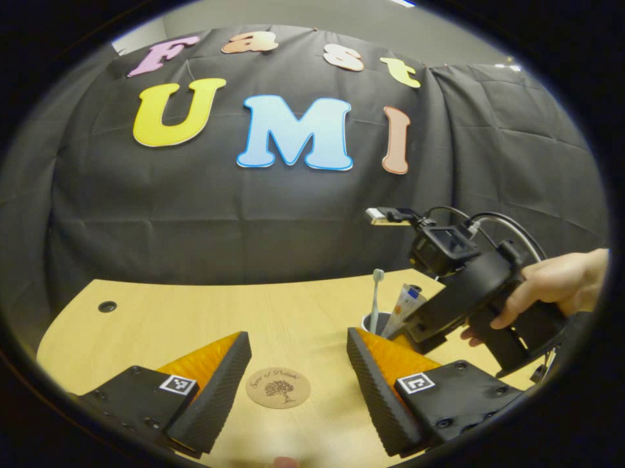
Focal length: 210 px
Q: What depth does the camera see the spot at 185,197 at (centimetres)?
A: 58.6
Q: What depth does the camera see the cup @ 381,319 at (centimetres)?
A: 35.2
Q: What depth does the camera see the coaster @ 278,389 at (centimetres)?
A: 24.3
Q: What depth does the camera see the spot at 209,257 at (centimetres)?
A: 64.7
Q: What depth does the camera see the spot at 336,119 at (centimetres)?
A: 67.4
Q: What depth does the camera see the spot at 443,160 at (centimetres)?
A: 84.6
